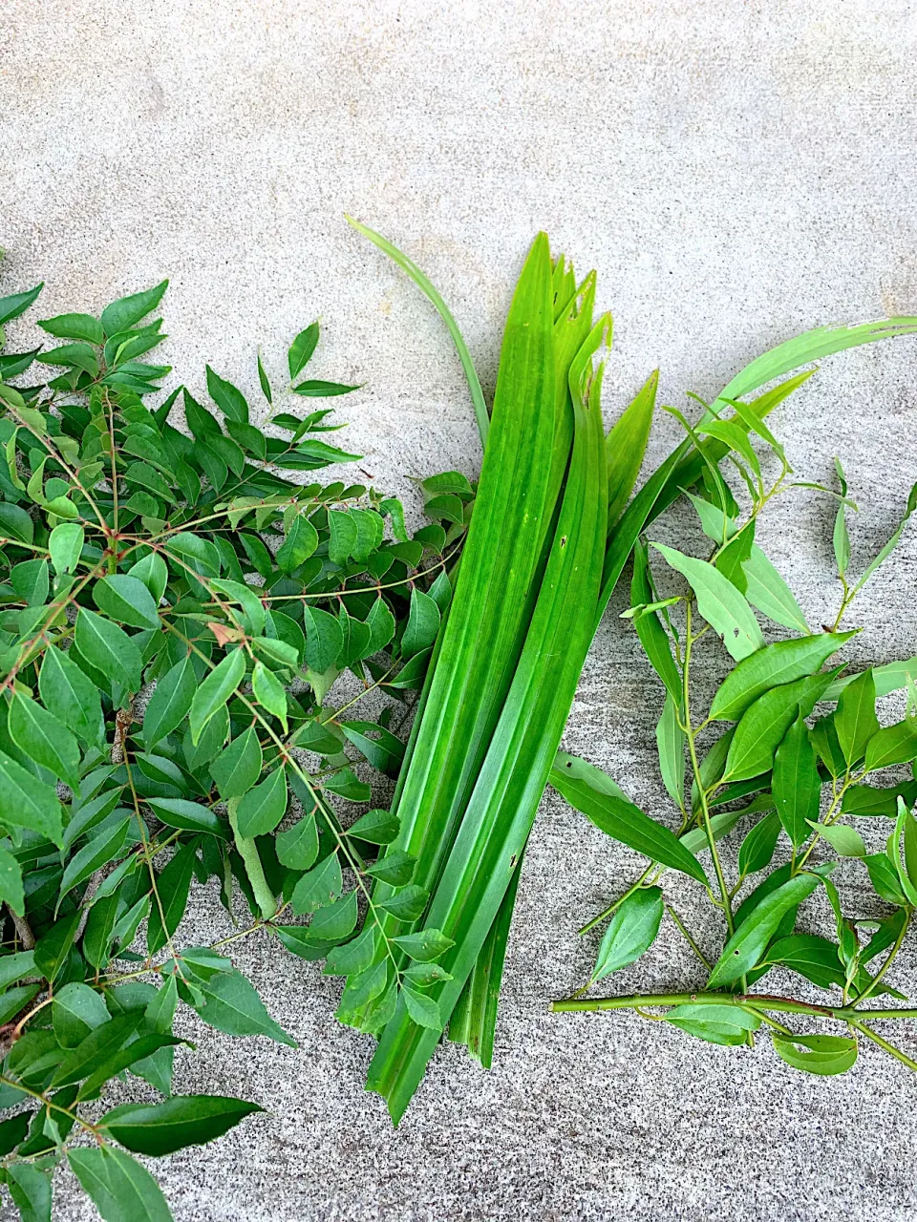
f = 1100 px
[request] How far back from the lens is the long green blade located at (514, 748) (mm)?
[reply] Roughly 518 millimeters.
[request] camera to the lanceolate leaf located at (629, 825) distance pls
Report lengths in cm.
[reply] The depth is 52.6 centimeters.
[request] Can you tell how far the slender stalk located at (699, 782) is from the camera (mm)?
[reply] Looks like 543 millimeters.
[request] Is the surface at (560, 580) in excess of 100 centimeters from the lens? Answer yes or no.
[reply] no
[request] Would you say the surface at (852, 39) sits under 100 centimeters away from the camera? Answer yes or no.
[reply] yes
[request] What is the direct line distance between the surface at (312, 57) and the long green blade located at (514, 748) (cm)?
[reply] Approximately 38.7 centimeters.
